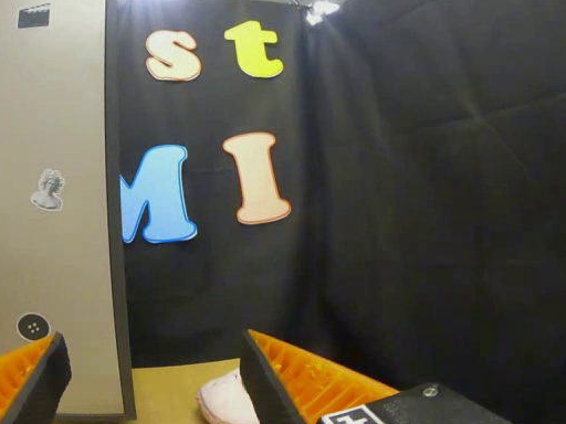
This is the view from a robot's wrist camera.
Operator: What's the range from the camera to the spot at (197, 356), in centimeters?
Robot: Approx. 110.6 centimeters
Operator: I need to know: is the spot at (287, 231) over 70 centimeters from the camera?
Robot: Yes
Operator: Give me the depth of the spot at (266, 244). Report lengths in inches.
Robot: Approx. 46.2 inches
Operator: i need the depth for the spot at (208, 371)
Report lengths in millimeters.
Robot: Approx. 754 millimeters
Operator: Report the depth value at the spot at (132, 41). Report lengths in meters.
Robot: Approx. 1.039 meters
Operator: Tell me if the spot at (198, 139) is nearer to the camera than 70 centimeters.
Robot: No
